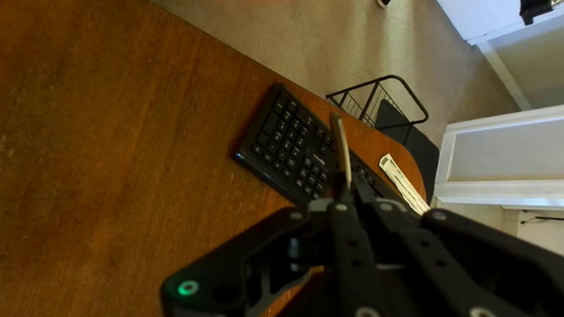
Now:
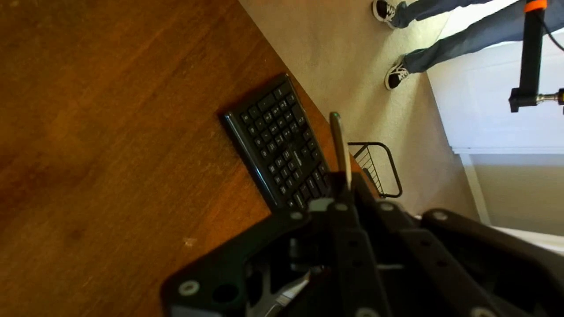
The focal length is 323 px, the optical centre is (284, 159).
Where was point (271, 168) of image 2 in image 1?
[298, 182]
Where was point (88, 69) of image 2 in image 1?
[100, 177]
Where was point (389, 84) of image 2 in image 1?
[382, 1]
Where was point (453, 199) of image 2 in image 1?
[481, 92]
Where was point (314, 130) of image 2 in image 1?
[326, 121]
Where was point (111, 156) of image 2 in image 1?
[154, 242]
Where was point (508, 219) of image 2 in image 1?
[545, 92]
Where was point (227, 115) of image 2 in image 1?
[238, 153]
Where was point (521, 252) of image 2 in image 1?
on the gripper
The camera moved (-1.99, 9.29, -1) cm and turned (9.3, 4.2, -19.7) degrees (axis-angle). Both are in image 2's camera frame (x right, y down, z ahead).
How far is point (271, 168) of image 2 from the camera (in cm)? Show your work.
In image 1: (298, 182)
Lens distortion: small
Corrected for the turn = (298, 182) rotated by (-9.3, -4.2, 19.7) degrees = (257, 234)
Disparity in y = 234 - 168 = 66 px
Pixels from centre = 234 - 159 = 75 px
Depth = (focal length * move down - pixels from centre * move ahead) / disparity = (323 * 9.29 - 75 * (-1)) / 66 = (3000.67 - (-75)) / 66 = 3075.67 / 66 = 46.6 cm
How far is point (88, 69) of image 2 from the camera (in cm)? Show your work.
In image 1: (100, 177)
Lens distortion: small
Corrected for the turn = (100, 177) rotated by (-9.3, -4.2, 19.7) degrees = (62, 160)
Disparity in y = 160 - 69 = 91 px
Pixels from centre = 160 - 159 = 1 px
Depth = (focal length * move down - pixels from centre * move ahead) / disparity = (323 * 9.29 - 1 * (-1)) / 91 = (3000.67 - (-1)) / 91 = 3001.67 / 91 = 33.0 cm
